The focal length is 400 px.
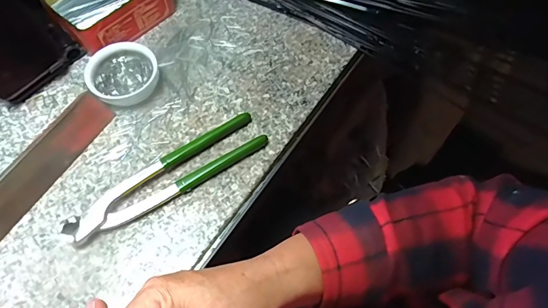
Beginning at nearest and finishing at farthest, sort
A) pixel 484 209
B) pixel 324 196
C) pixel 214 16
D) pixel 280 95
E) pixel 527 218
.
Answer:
pixel 527 218 < pixel 484 209 < pixel 280 95 < pixel 214 16 < pixel 324 196

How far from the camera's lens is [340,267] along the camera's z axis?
0.282 meters

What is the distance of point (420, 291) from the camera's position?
315mm

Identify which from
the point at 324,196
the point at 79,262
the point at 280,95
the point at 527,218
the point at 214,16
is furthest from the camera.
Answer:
the point at 324,196

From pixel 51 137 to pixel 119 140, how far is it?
0.199 ft

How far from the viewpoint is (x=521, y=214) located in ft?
0.919

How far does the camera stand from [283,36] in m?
0.468

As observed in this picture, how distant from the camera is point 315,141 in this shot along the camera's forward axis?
0.951m

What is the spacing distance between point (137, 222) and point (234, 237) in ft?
1.114

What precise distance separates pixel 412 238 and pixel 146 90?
0.295 m

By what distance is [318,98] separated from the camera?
0.429m

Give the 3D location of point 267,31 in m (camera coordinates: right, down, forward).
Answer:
(-0.008, -0.145, 0.471)

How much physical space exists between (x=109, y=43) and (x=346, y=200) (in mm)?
671

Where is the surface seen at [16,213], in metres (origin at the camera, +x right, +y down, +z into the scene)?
(-0.233, 0.054, 0.358)

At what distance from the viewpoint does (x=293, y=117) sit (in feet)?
1.362

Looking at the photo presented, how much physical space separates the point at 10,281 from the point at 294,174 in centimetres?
72.9

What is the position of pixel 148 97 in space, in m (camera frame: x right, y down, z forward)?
(-0.135, -0.061, 0.426)

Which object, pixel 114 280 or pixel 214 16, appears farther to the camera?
pixel 214 16

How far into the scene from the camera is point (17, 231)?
35.8 centimetres

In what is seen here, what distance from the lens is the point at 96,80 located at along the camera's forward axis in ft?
1.383

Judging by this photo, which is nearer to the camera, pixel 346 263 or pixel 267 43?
pixel 346 263

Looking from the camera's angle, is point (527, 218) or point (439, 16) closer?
point (527, 218)

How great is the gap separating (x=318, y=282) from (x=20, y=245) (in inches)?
10.53
